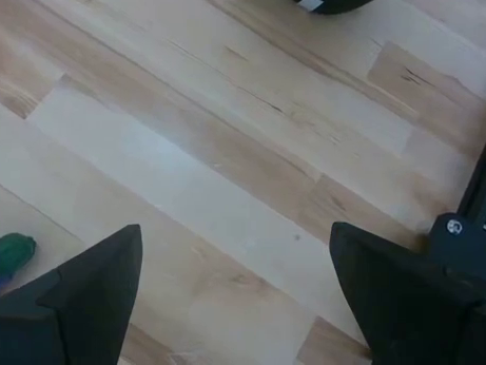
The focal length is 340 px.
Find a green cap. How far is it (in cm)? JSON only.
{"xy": [12, 248], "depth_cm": 19.7}
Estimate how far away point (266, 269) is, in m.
0.229
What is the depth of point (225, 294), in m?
0.222
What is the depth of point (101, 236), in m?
0.222
